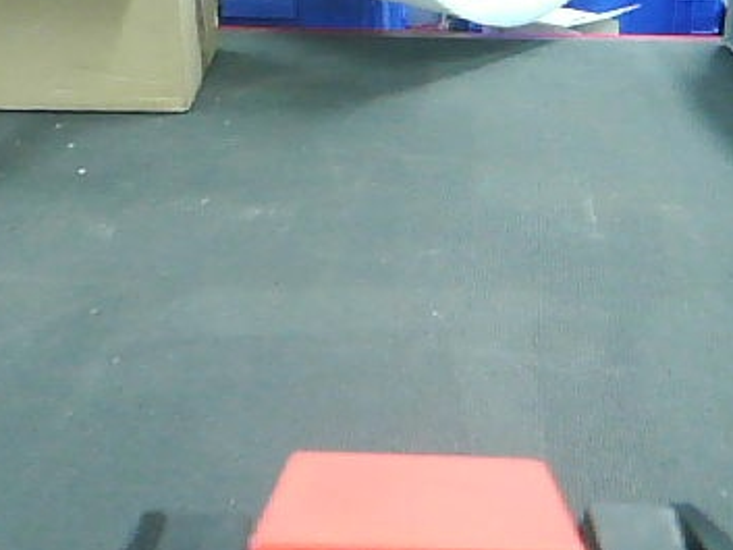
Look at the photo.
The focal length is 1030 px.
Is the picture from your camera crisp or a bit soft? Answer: A bit soft and grainy.
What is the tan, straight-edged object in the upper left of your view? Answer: It looks like a cardboard box.
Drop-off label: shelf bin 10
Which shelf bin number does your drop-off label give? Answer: The label gives shelf bin 10.
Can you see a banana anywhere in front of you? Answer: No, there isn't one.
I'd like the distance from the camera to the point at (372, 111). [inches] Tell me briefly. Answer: Roughly 44 inches from the viewpoint.
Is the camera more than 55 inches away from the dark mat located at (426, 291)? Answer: Nope.
